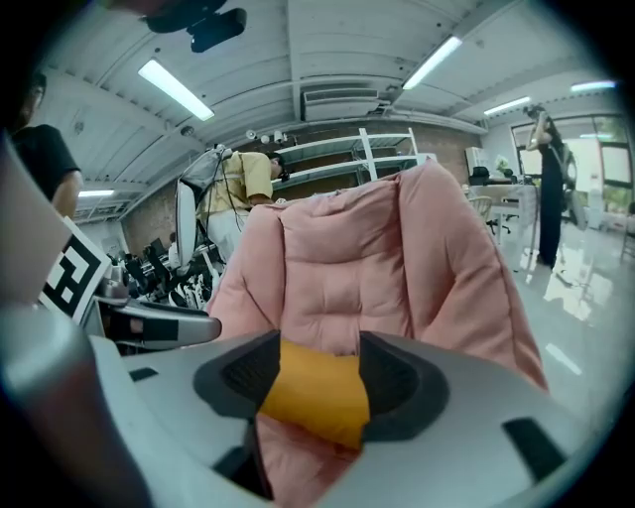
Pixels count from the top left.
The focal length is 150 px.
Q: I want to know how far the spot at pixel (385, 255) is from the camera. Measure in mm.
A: I'd estimate 354 millimeters.
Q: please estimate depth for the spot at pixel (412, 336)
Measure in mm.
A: About 272 millimeters.
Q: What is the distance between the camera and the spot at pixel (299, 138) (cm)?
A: Looks like 244.7 centimeters.
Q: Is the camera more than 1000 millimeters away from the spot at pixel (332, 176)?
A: yes
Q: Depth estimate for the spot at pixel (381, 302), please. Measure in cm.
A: The camera is 32.7 centimeters from the spot at pixel (381, 302).
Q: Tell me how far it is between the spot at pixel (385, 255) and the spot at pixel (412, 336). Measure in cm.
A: I get 19.8 centimeters.
